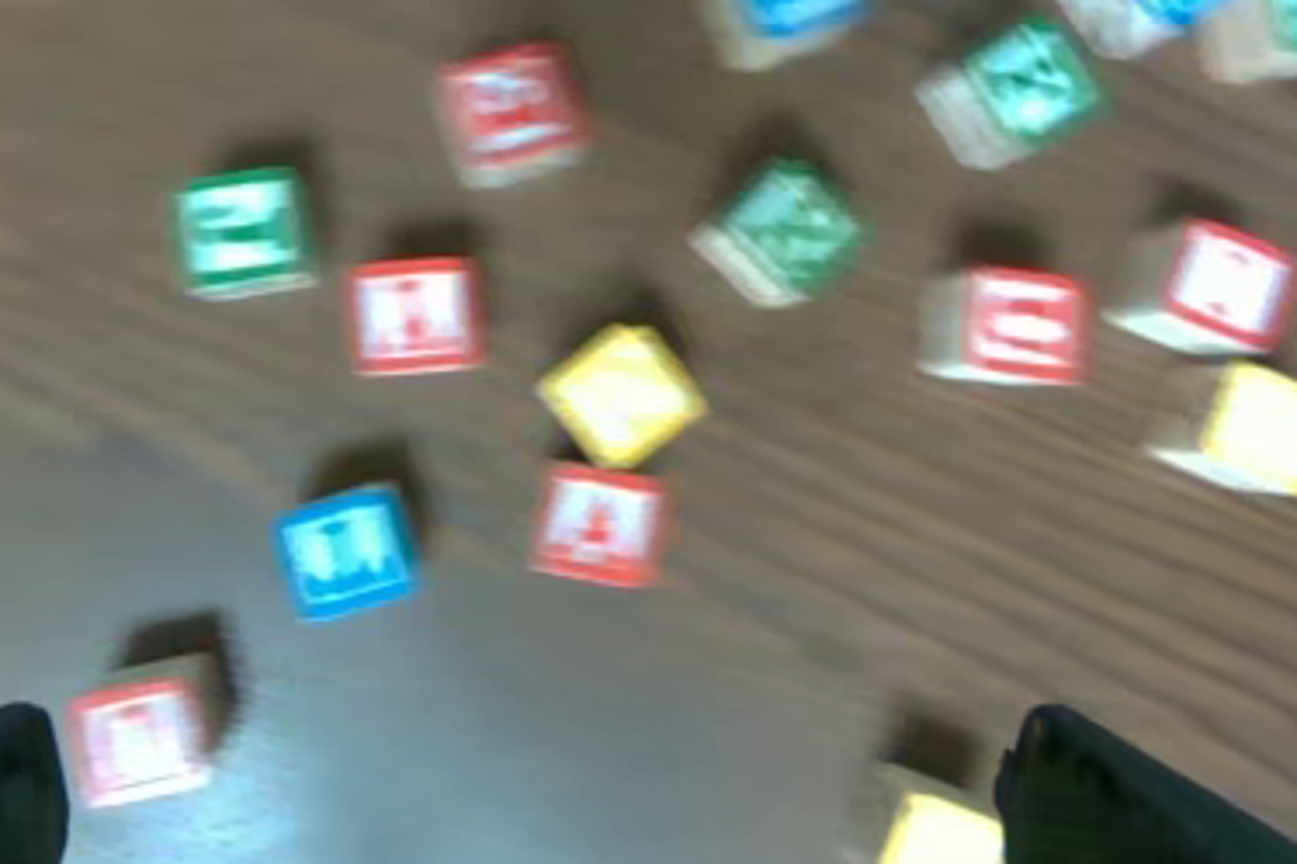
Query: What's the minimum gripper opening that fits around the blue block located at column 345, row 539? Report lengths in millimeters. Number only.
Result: 36
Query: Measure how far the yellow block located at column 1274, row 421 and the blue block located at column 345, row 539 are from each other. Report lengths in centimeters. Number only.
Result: 26.7
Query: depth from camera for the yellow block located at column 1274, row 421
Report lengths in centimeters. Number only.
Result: 32.2
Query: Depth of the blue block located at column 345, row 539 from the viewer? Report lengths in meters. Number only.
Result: 0.308
